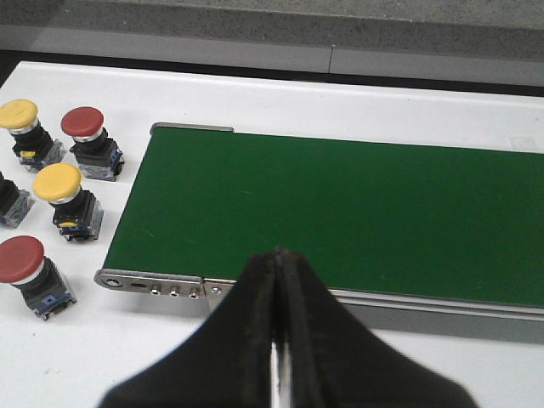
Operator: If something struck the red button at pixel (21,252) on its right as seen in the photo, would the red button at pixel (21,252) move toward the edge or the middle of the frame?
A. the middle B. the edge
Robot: B. the edge
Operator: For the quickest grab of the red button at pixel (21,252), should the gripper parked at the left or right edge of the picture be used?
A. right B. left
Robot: B. left
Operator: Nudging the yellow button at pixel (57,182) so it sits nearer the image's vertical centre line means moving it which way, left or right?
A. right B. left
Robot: A. right
